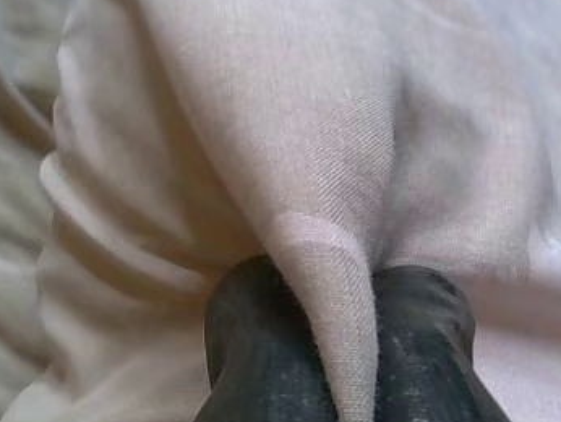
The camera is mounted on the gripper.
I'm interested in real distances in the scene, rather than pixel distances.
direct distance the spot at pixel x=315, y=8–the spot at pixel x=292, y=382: 57 mm.
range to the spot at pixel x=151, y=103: 112 mm.
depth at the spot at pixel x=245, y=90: 83 mm.
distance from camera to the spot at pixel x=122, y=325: 139 mm.
